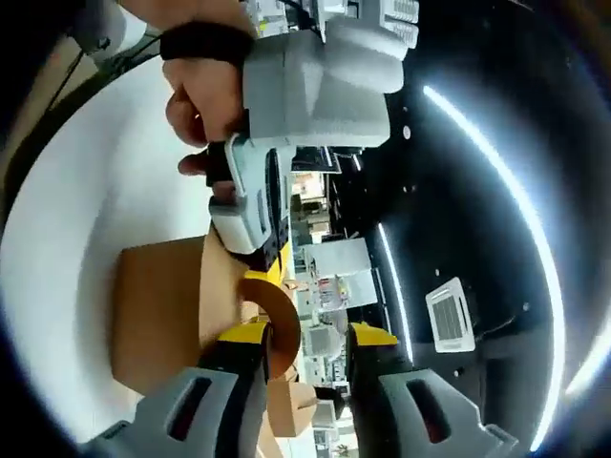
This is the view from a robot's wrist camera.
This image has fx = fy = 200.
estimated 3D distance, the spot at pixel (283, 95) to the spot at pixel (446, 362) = 134.2 inches.
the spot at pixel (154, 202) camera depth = 5.7 inches.
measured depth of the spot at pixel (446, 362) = 77.1 inches.
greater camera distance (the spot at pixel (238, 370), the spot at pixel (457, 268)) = The spot at pixel (457, 268).
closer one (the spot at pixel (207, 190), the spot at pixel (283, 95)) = The spot at pixel (283, 95).
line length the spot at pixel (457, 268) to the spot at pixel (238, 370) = 107.8 inches.
